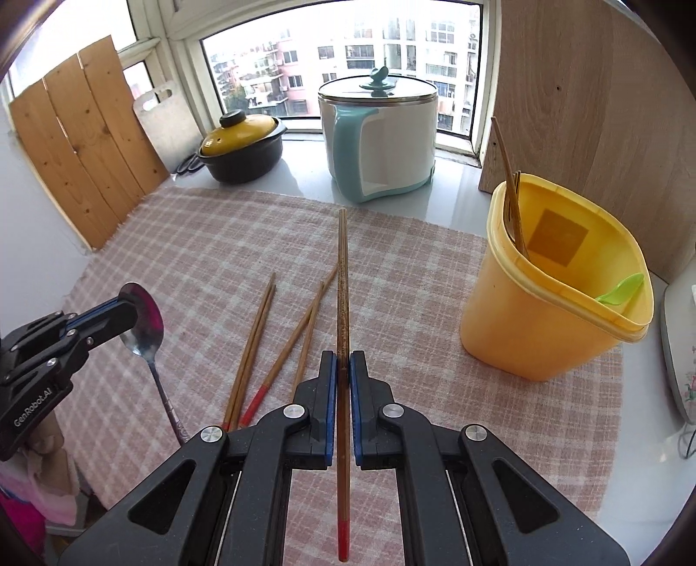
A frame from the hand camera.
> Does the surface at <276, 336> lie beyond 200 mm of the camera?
yes
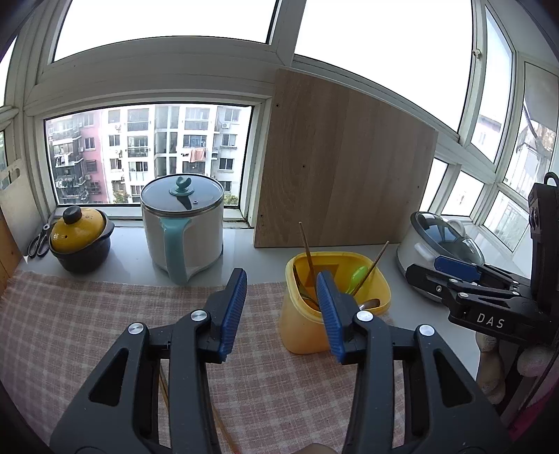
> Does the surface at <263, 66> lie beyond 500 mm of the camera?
no
